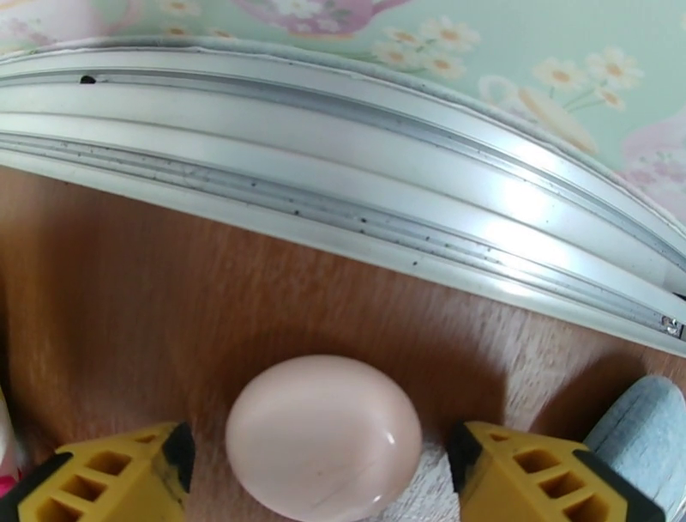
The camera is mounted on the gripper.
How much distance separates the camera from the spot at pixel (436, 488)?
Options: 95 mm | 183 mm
95 mm
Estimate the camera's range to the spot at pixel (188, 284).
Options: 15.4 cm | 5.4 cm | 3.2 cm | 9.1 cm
9.1 cm
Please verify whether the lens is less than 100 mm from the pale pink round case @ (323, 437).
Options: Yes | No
Yes
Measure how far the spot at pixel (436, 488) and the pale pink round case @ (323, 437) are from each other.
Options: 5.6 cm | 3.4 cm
5.6 cm
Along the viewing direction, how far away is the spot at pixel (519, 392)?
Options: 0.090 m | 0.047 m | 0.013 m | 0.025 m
0.090 m
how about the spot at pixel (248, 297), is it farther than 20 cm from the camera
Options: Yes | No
No
